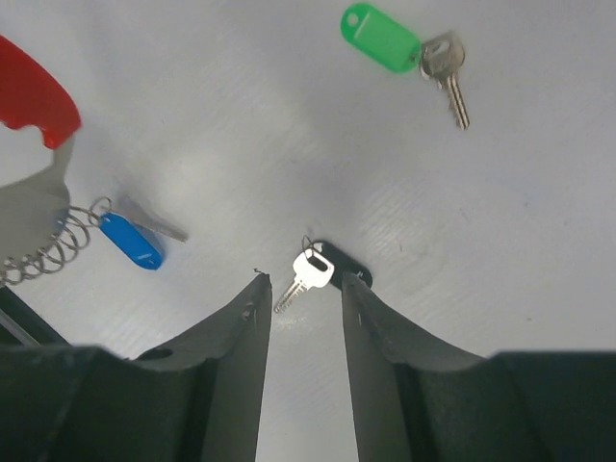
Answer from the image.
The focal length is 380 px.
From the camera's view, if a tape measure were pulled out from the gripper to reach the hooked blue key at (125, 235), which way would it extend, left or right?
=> left
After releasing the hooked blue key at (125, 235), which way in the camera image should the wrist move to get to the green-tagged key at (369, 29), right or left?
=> right
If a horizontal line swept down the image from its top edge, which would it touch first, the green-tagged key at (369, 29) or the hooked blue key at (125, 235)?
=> the green-tagged key
